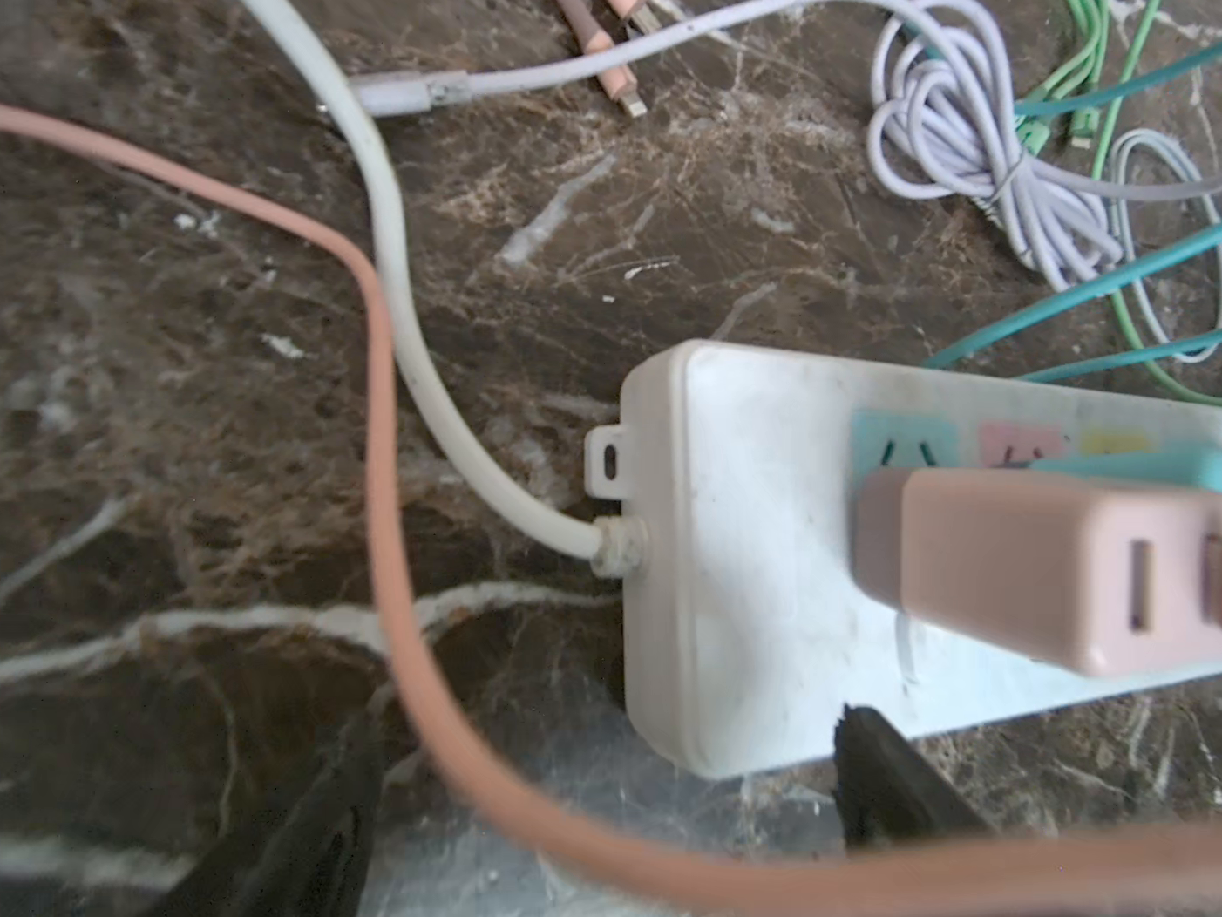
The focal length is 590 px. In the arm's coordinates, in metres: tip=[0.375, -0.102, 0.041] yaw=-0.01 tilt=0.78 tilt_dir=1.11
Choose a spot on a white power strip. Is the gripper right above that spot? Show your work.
White power strip: pixel (739, 449)
Going straight down, the gripper lands at: (540, 702)
Offset right in the image ≈ 0.032 m
Offset up in the image ≈ 0.047 m
Image right, in the arm's axes = (cos(yaw), sin(yaw)) = (cos(-0.01), sin(-0.01)) = (1.000, -0.010)
Image up, in the arm's axes = (-sin(yaw), cos(yaw)) = (0.010, 1.000)
Move = offset right × image right + offset up × image up = 0.032 × (1.000, -0.010) + 0.047 × (0.010, 1.000) = (0.032, 0.047) m
Target = tip + move = (0.375, -0.102) + (0.032, 0.047) = (0.407, -0.055) m
Length of the move = √(0.032² + 0.047²) = 0.057 m
Lined up (within 0.02 m)? 0.057 ≥ 0.02, so no
